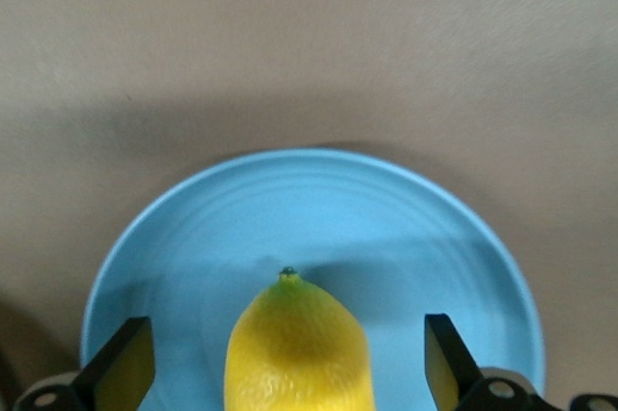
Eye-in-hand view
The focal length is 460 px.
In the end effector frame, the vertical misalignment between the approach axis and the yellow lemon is 1.1 centimeters down.
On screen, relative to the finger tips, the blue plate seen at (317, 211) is higher.
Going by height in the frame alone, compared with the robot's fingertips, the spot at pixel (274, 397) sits lower.
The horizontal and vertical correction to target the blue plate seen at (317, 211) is 1.0 centimeters right and 3.0 centimeters up.
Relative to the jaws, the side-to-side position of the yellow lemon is 0.4 centimeters right.
